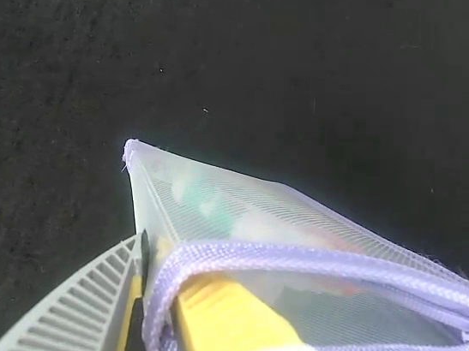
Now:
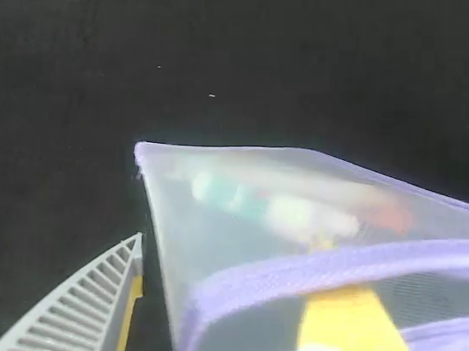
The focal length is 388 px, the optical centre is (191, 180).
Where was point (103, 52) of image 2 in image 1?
[109, 41]
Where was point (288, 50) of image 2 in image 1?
[286, 82]
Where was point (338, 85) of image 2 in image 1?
[324, 125]
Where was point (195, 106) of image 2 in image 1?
[187, 115]
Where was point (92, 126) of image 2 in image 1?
[82, 112]
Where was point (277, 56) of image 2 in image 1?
[275, 86]
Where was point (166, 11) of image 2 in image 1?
[180, 16]
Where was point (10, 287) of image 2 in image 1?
out of view
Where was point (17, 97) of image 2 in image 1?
[12, 65]
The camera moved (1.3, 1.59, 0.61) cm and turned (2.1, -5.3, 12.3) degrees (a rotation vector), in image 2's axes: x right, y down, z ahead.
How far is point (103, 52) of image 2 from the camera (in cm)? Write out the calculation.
Same point in image 1: (109, 41)
Lens distortion: small
With the camera's turn undone = (109, 41) rotated by (-2.1, 5.3, -12.3) degrees = (121, 75)
Parallax in y = 75 − 52 = 23 px
Pixels from centre = 75 − 180 = -105 px
Depth = (focal length × move down − pixels from centre × move ahead) / parallax = (388 × 1.59 − (-105) × 0.61) / 23 = (616.92 − (-64.05)) / 23 = 680.97 / 23 = 29.6 cm
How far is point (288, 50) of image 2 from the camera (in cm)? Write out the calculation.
Same point in image 1: (286, 82)
Lens distortion: small
With the camera's turn undone = (286, 82) rotated by (-2.1, 5.3, -12.3) degrees = (301, 73)
Parallax in y = 73 − 50 = 23 px
Pixels from centre = 73 − 180 = -107 px
Depth = (focal length × move down − pixels from centre × move ahead) / parallax = (388 × 1.59 − (-107) × 0.61) / 23 = (616.92 − (-65.27)) / 23 = 682.19 / 23 = 29.7 cm
